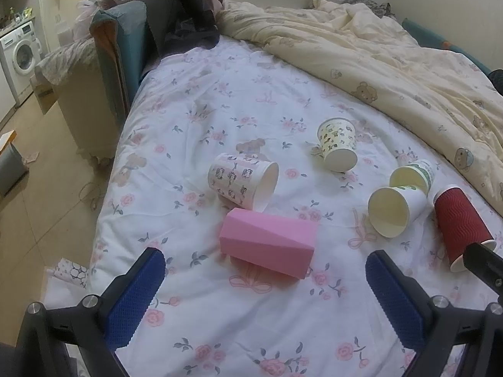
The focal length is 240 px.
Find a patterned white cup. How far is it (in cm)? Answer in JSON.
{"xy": [247, 181], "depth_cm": 27.0}
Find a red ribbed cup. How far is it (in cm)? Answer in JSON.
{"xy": [462, 227], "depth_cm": 25.5}
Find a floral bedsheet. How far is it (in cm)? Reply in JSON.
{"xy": [229, 339], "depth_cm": 19.7}
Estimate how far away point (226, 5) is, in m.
0.970
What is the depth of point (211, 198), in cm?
31.4
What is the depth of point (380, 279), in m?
0.091
